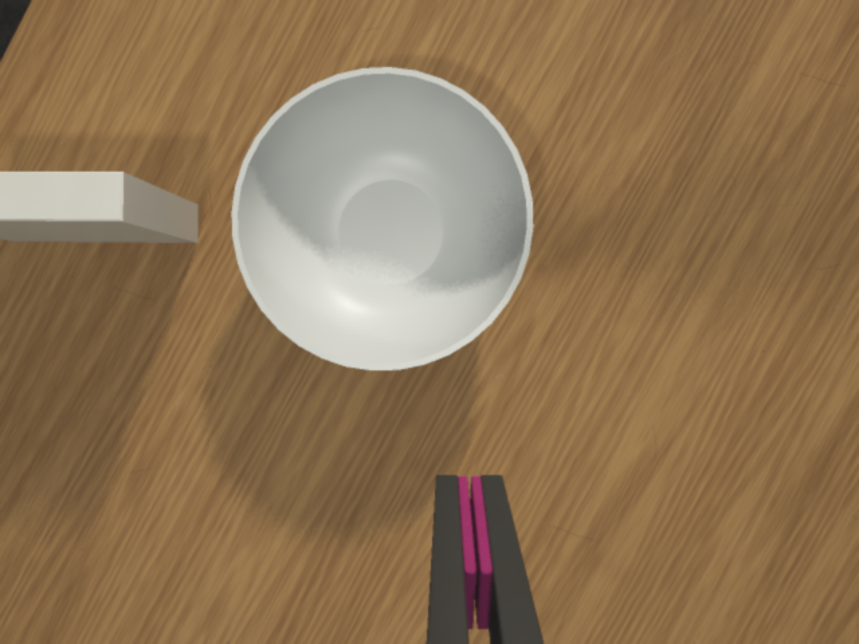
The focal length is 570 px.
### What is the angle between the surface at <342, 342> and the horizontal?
62°

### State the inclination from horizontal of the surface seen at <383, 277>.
0°

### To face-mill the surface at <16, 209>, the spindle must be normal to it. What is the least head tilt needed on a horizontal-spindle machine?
90°

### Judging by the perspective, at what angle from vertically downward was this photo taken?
2°

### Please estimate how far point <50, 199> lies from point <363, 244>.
14.9 centimetres

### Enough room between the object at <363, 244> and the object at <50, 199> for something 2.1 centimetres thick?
Yep

